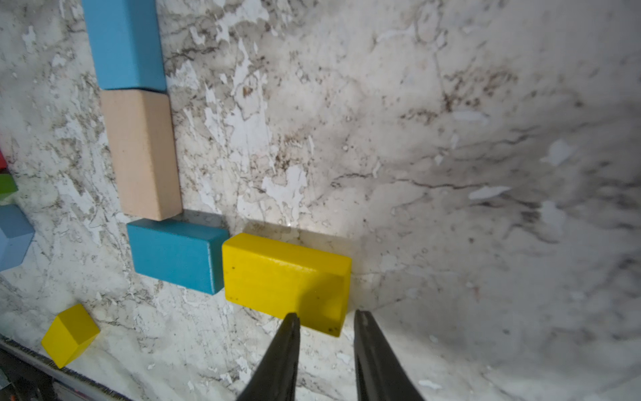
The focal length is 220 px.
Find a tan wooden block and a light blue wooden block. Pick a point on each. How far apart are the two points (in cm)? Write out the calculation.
Tan wooden block: at (137, 110), depth ≈ 10.5 cm
Light blue wooden block: at (177, 251), depth ≈ 11.7 cm
Difference in the image plane ≈ 6.5 cm
Depth difference = 11.7 - 10.5 = 1.2 cm
Distance = √(difference in the image plane² + depth difference²) = √(6.5² + 1.2²) = 6.6 cm
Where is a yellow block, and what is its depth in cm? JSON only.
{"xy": [281, 277], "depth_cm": 9.5}
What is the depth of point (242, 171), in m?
0.11
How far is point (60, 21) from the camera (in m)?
0.13
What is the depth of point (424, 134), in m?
0.08
